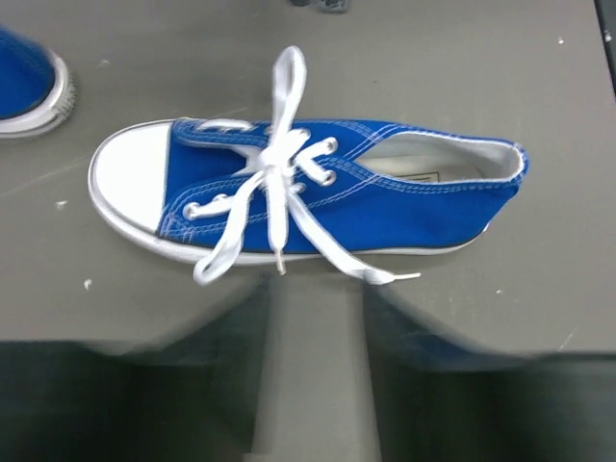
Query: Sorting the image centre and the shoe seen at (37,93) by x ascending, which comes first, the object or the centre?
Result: the object
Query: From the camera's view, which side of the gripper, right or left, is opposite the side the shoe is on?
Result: right
